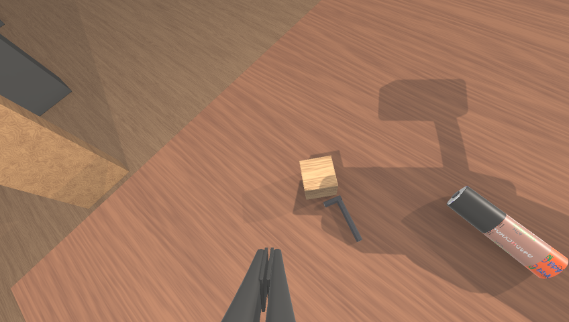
The left-right offset of the cube with respect to the end effector is three centimetres right.
Only counting the approach direction, the cube is forward of the fingertip plane by eleven centimetres.
The lateral move that lines the hand up with the hex key is five centimetres right.
The axial distance from the jaws to the battery is seven centimetres.
To grasp the battery, the jaws have to slide right.
In the plane at right angles to the fingers, the tool must move to align with the point at (102, 308) by fifteen centimetres left and eleven centimetres down.
